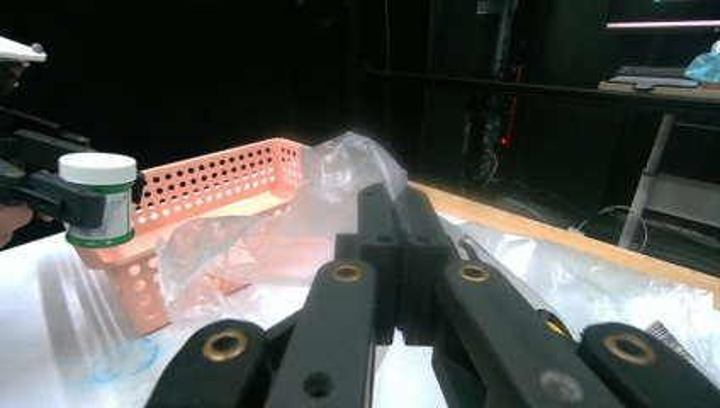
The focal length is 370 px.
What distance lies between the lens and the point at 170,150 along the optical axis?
3.683 ft

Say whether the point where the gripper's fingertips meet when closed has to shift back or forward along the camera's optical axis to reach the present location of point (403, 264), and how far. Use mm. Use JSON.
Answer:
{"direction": "back", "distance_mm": 29}

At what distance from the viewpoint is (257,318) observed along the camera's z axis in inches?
13.23

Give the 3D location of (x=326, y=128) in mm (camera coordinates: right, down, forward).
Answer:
(-138, -321, 1575)

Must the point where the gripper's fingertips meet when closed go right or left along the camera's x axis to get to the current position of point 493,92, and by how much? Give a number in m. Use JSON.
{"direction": "right", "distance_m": 0.396}

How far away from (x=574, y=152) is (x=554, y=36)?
1.927 feet

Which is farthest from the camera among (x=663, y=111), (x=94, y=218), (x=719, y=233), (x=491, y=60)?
(x=491, y=60)

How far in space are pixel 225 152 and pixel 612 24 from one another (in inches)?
55.89

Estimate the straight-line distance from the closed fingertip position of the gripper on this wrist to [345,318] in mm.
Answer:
55

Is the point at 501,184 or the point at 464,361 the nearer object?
the point at 464,361

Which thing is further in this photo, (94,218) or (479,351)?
(94,218)

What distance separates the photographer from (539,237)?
476 millimetres

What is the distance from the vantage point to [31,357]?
0.30 m

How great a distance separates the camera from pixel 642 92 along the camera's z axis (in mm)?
906

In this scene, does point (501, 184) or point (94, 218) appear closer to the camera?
point (94, 218)

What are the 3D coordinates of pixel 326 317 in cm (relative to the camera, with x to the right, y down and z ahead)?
(-0.5, 1.8, 6.0)

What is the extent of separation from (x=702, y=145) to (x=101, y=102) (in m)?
1.87

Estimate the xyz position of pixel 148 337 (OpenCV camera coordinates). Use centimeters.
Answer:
(-18.3, 11.6, 31.9)

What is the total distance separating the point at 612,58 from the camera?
163.2 cm

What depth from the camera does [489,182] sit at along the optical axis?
1991 millimetres

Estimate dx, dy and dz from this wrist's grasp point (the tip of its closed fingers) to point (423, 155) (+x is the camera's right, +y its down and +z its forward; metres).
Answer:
(0.291, -0.231, 1.612)

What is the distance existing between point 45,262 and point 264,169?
0.957ft

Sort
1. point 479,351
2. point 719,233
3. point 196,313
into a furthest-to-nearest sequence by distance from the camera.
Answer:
point 719,233
point 196,313
point 479,351

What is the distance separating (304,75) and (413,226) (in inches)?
57.24

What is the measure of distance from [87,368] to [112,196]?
162 millimetres

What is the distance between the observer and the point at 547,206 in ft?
6.03

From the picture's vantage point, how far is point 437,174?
1.76m
